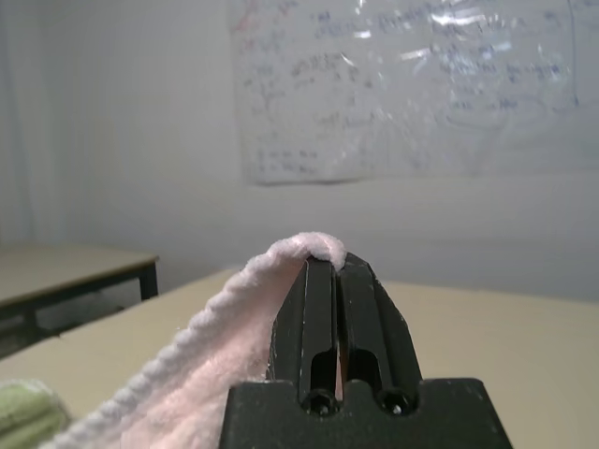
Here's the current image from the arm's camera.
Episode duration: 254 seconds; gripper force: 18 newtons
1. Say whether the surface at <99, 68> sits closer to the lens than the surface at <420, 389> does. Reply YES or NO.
NO
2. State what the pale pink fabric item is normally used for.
It looks like a towel or cloth, normally used for drying or wiping things.
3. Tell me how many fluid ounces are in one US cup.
8 fluid ounces
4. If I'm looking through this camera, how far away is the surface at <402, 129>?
117 cm
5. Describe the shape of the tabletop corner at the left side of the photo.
Angular, with straight edges
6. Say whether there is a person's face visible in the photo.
No, there isn't.
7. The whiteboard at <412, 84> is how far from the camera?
113 cm
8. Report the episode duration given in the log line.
The episode duration is 254 seconds.
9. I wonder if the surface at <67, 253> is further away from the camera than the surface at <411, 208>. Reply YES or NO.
YES
